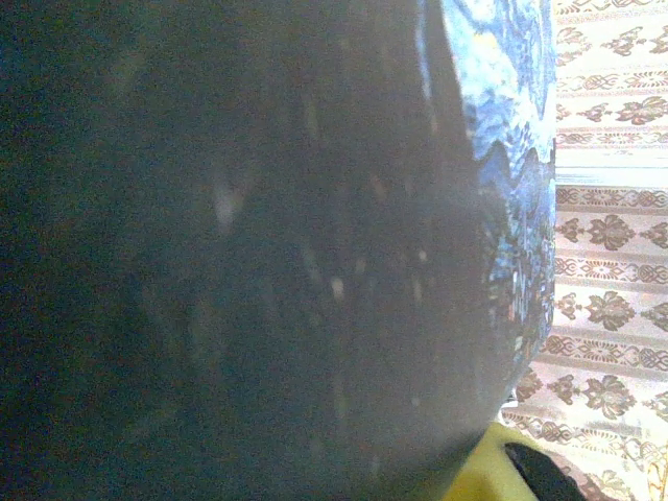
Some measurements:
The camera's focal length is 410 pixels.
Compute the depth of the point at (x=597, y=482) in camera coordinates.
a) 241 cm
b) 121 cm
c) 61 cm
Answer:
c
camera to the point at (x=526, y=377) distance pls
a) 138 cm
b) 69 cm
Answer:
b
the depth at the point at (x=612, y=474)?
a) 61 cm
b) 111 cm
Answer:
a
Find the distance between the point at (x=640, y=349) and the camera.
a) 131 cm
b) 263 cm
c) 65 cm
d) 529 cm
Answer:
c
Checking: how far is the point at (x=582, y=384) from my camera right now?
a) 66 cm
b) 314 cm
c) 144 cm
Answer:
a
